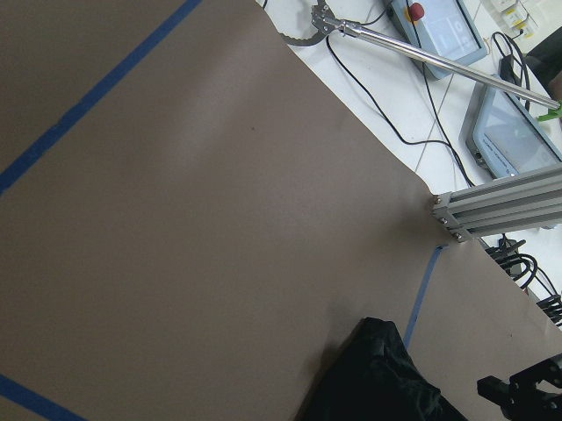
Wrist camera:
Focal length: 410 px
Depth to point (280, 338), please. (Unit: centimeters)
37.4 centimetres

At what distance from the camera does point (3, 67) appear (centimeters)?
29.7 centimetres

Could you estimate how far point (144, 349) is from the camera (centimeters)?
30.9 centimetres

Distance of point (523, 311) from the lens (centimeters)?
60.1 centimetres

